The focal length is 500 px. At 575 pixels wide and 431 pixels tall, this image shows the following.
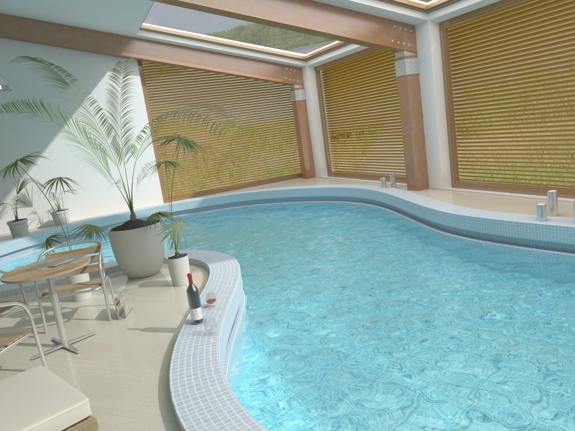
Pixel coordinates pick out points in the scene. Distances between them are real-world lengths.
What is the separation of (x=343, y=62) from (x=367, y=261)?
23.6 ft

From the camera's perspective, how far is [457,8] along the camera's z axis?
321 inches

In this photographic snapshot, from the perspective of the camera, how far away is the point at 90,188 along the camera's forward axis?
40.2 ft

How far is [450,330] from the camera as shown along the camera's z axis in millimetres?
4174

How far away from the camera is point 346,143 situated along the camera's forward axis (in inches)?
522

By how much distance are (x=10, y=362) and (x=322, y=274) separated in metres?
3.44

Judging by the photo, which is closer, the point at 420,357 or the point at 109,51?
the point at 420,357

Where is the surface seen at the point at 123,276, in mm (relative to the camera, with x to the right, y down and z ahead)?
(-2090, 785, 6357)

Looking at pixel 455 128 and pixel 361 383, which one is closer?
pixel 361 383

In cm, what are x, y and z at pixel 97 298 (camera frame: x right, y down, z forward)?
(-213, 94, 559)

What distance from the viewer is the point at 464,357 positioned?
12.2 ft

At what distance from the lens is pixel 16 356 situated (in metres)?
4.26

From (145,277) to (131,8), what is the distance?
607cm

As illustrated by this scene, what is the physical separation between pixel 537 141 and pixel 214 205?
753 cm

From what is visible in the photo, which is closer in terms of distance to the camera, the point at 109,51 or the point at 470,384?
the point at 470,384

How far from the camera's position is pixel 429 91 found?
9.17 metres

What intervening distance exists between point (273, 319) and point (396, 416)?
2.02m

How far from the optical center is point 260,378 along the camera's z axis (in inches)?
151

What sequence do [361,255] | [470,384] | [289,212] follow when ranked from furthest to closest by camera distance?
[289,212], [361,255], [470,384]

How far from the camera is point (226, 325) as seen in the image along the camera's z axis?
4.31 meters

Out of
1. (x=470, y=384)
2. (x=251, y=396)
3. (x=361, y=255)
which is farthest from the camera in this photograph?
(x=361, y=255)

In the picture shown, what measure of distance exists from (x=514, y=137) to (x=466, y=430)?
6.48 m

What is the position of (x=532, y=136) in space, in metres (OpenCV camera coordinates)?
(3.86, -1.25, 7.87)
